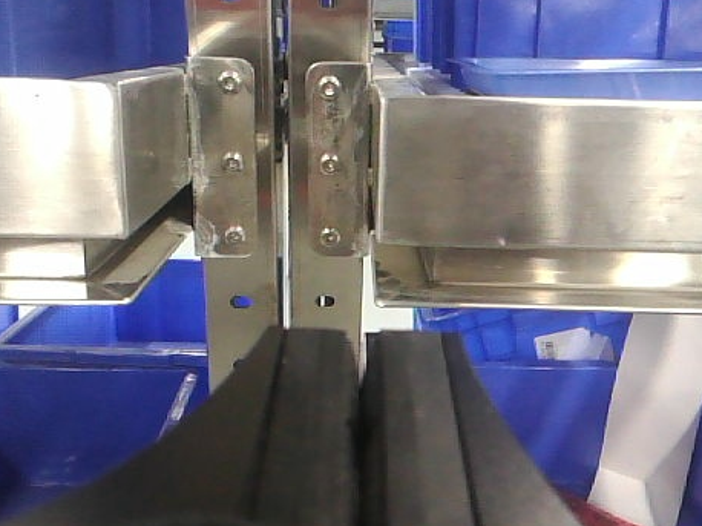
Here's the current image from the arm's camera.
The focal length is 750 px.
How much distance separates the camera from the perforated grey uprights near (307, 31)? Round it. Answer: Close to 0.40 meters.
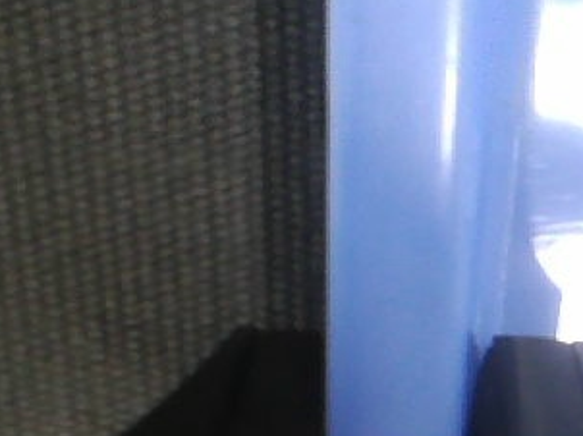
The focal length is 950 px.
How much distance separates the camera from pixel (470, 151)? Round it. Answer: Close to 0.10 meters.
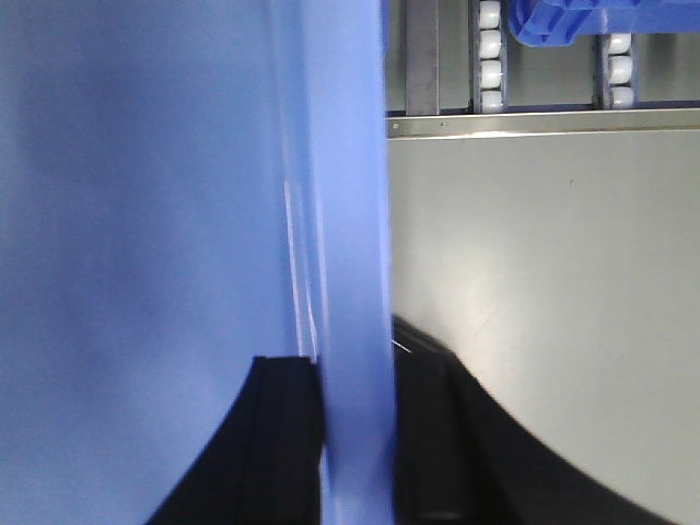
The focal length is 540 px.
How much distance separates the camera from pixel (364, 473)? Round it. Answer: Close to 0.10 meters.
